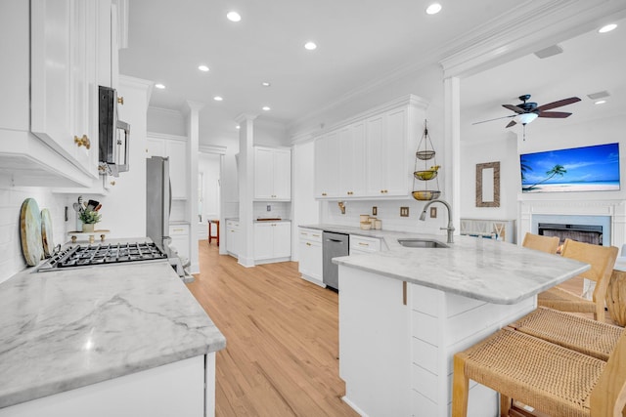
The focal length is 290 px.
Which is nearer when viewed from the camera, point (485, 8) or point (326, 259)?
point (485, 8)

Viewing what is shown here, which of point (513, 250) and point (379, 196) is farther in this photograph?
point (379, 196)

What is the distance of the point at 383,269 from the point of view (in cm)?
144

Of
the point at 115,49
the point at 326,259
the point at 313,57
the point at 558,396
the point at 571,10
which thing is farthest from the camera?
the point at 326,259

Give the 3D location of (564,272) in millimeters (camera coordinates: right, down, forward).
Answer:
(1137, 291, 1315)

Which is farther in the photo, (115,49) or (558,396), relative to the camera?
(115,49)

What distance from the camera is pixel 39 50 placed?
54cm

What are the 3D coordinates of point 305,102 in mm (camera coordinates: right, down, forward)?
(-124, -1802, 4926)

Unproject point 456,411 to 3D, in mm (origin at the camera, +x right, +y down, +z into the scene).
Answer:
(577, 820, 1174)

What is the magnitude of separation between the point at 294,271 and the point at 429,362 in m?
3.95

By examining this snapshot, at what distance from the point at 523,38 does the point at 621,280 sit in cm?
242

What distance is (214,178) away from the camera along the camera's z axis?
10.5 metres

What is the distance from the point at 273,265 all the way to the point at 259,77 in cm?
333

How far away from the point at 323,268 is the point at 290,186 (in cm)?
247

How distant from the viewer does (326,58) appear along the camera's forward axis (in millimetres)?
3428

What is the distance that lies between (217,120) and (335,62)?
320 cm

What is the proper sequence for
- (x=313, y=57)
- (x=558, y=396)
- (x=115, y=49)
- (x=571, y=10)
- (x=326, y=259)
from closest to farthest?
(x=558, y=396), (x=115, y=49), (x=571, y=10), (x=313, y=57), (x=326, y=259)

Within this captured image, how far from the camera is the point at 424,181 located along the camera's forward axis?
3.33 m

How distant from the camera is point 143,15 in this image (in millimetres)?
2652

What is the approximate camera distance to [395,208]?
3.82 meters

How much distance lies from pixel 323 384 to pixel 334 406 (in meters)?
0.22

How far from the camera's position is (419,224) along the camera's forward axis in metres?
3.47

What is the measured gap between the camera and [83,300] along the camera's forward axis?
3.39 ft
